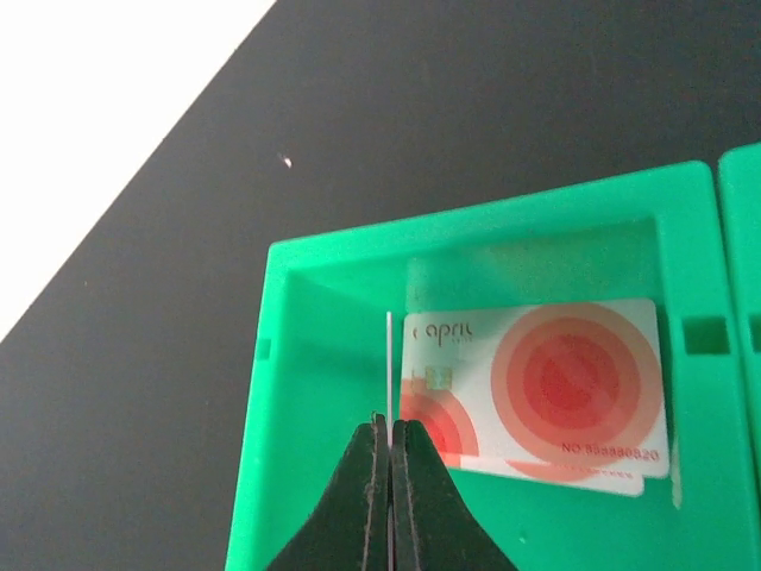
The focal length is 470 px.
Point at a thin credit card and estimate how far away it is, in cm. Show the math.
Position in the image: (555, 386)
Edges: (402, 388), (661, 388)
Size in the image = 661 − 402 = 259 px
True size ≈ 9.0 cm
Distance from the camera = focal length × true size / size in the image = 470 × 9.0 / 259 = 16.3 cm
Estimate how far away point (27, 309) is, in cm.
46.1
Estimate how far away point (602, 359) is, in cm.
15.0
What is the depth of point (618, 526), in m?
0.142
